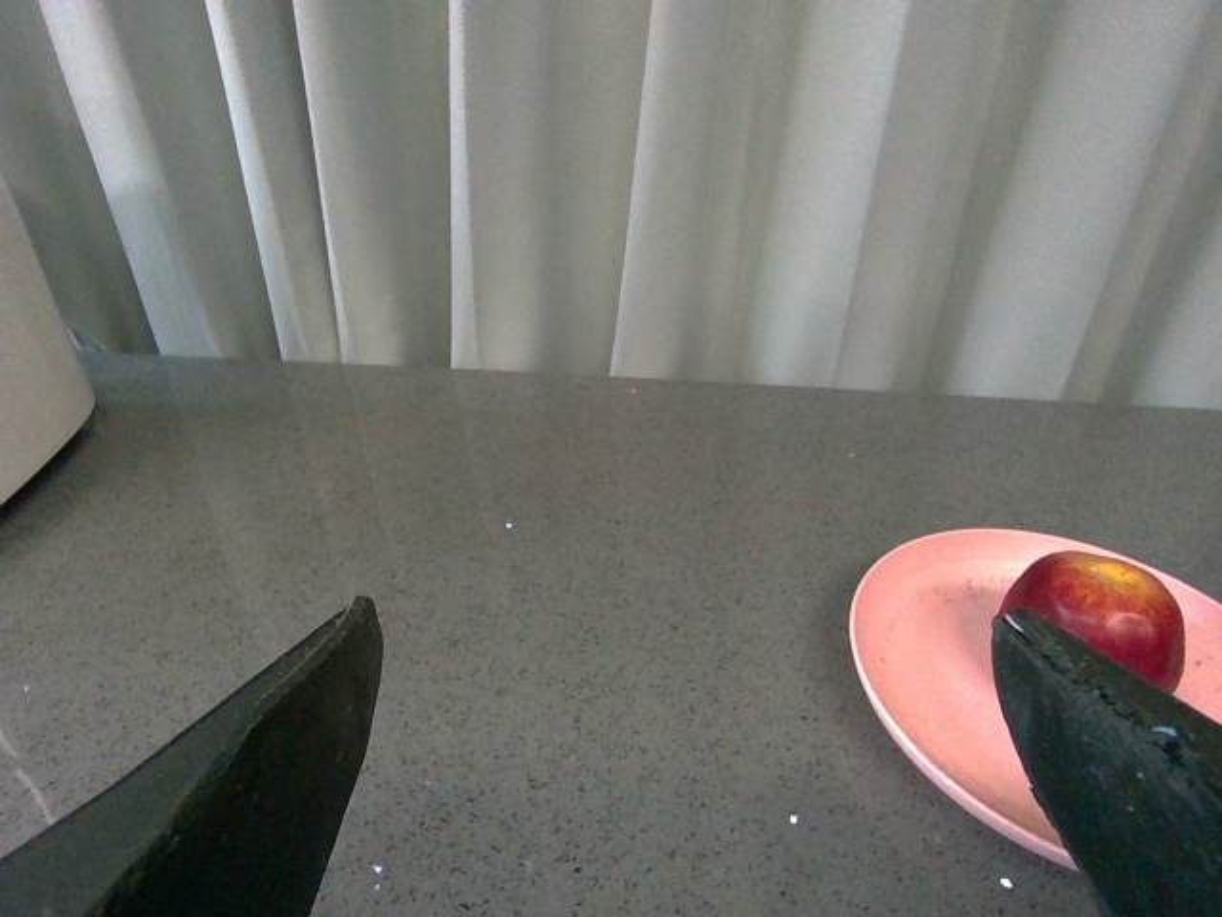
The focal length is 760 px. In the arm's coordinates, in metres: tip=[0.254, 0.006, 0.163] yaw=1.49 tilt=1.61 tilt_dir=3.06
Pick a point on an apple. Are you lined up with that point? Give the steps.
Apple: at (1104, 600)
Going straight down, the gripper lands: below the image
Gap right in the image ≈ 0.229 m
Gap up in the image ≈ 0.205 m
Image right, in the arm's axes = (cos(yaw), sin(yaw)) = (cos(1.49), sin(1.49)) = (0.081, 0.997)
Image up, in the arm's axes = (-sin(yaw), cos(yaw)) = (-0.997, 0.081)
Move = gap right × image right + gap up × image up = 0.229 × (0.081, 0.997) + 0.205 × (-0.997, 0.081) = (-0.186, 0.245) m
Goal = tip + move = (0.254, 0.006) + (-0.186, 0.245) = (0.068, 0.251) m
Length of the move = √((-0.186)² + 0.245²) = 0.308 m
Lined up (within 0.02 m)? 0.308 ≥ 0.02, so no
